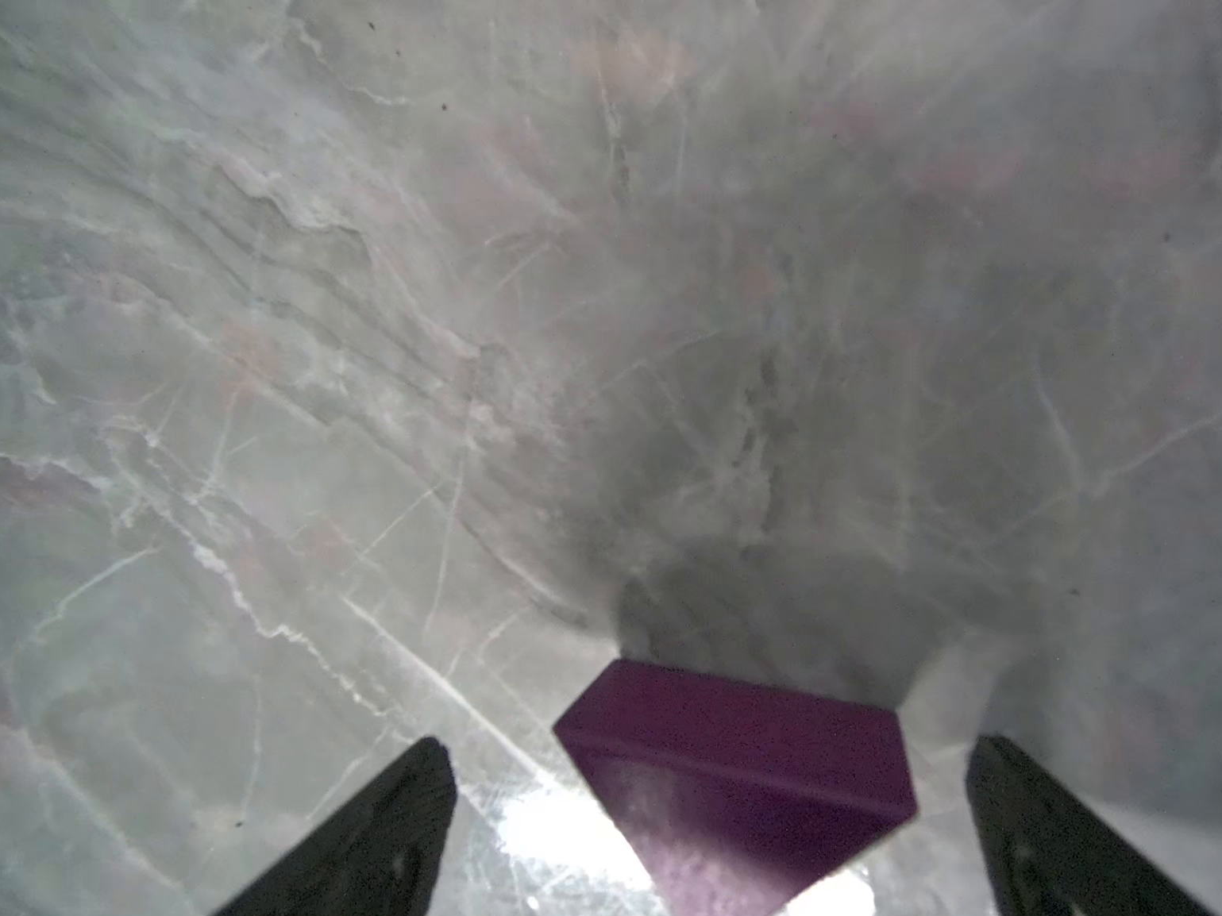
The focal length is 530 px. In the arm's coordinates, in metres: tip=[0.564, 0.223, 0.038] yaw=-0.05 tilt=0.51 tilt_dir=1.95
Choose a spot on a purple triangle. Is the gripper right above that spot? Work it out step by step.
Purple triangle: pixel (733, 783)
Going straight down, the gripper lands at: (706, 779)
Offset right in the image ~ 0.006 m
Offset up in the image ~ 0.004 m
Image right, in the arm's axes = (cos(yaw), sin(yaw)) = (cos(-0.05), sin(-0.05)) = (0.999, -0.050)
Image up, in the arm's axes = (-sin(yaw), cos(yaw)) = (0.050, 0.999)
Move = offset right * image right + offset up * image up = 0.006 * (0.999, -0.050) + 0.004 * (0.050, 0.999) = (0.006, 0.004) m
Target = tip + move = (0.564, 0.223) + (0.006, 0.004) = (0.570, 0.227) m
Length of the move = sqrt(0.006**2 + 0.004**2) = 0.007 m
Lined up (within 0.02 m)? 0.007 < 0.02, so yes
